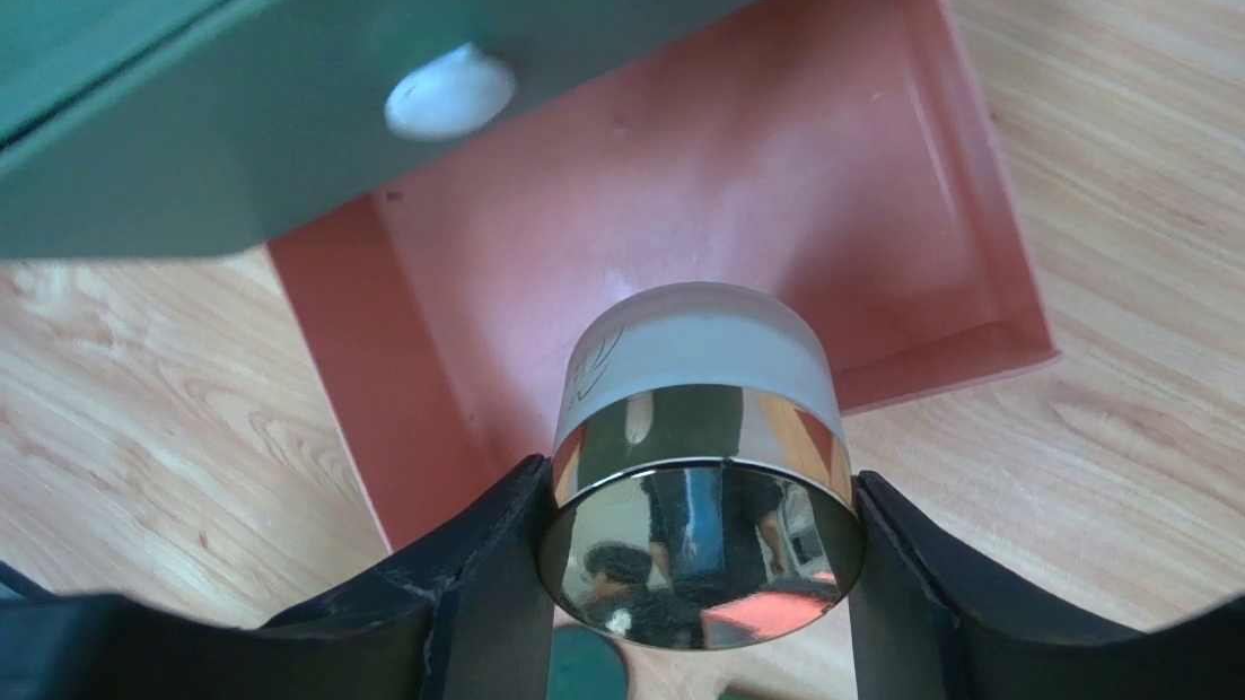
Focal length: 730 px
Cutting a taut straight cable from the camera to each object, which object, the dark green oval compact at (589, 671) or the shiny-lidded jar, gets the longer cable? the dark green oval compact
With equal real widths, which would appear wider in the image: the shiny-lidded jar or the dark green oval compact? the shiny-lidded jar
